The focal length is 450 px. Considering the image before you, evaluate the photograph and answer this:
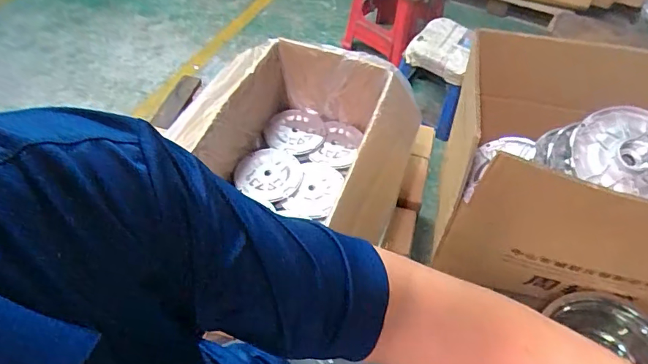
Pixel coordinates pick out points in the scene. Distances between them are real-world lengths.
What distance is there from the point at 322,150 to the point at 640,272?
1.973 feet

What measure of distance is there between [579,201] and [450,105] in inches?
52.39

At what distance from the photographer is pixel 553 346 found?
0.304m

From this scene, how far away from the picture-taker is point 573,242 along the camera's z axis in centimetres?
59.2

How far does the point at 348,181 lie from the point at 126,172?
53.2 centimetres

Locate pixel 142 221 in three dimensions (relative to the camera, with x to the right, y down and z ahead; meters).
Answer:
(-0.093, 0.020, 0.229)

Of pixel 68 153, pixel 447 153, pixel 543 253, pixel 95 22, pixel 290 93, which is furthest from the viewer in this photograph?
pixel 95 22

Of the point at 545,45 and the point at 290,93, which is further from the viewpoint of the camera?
the point at 290,93

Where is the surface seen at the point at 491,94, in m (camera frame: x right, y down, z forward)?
(0.287, -0.149, 0.761)

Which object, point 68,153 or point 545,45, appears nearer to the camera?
point 68,153

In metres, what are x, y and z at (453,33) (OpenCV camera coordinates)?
(0.486, -0.560, 1.678)

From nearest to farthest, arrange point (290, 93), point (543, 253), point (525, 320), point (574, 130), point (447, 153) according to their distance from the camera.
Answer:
point (525, 320) → point (574, 130) → point (543, 253) → point (290, 93) → point (447, 153)

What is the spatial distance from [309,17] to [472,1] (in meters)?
0.840

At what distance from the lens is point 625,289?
64.9 centimetres

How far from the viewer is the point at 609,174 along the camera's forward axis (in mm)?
543

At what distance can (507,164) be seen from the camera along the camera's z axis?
1.752 ft

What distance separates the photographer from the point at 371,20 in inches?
84.98

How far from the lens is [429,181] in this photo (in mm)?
1682

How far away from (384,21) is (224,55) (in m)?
0.769

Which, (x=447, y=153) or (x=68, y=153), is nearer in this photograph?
(x=68, y=153)

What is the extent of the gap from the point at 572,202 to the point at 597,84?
26.6 cm

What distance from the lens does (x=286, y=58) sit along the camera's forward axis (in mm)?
926

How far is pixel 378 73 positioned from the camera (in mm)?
897
